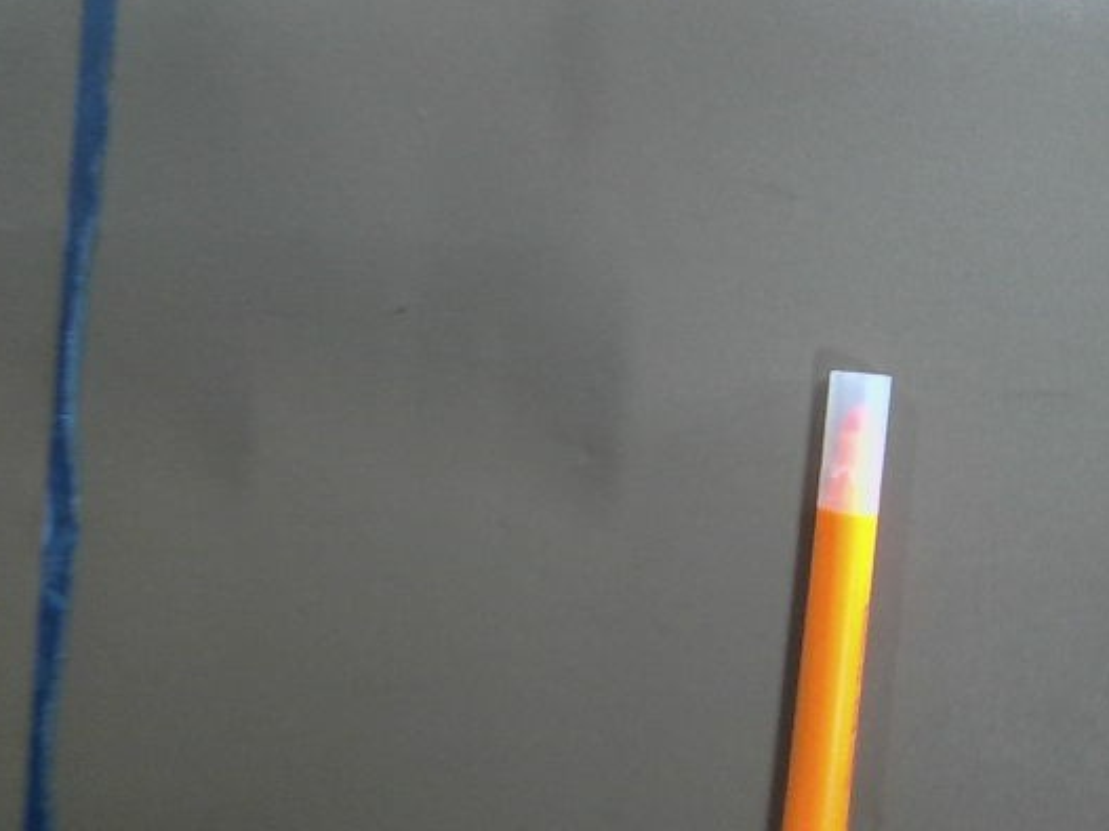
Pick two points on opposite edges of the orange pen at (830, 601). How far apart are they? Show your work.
Real span ~ 1.5 cm
Edges: (807, 599), (868, 606)
Apparent span = sqrt((868 - 807)**2 + (606 - 599)**2) = 61 px
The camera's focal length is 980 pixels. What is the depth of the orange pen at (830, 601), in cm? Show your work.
Depth = focal length * real span / apparent span = 980 * 1.5 / 61 = 24.1 cm
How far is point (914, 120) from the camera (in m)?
0.27
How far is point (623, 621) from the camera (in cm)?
26.1
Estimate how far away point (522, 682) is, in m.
0.26
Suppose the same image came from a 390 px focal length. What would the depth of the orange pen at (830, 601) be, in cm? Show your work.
Depth = focal length * real span / apparent span = 390 * 1.5 / 61 = 9.6 cm
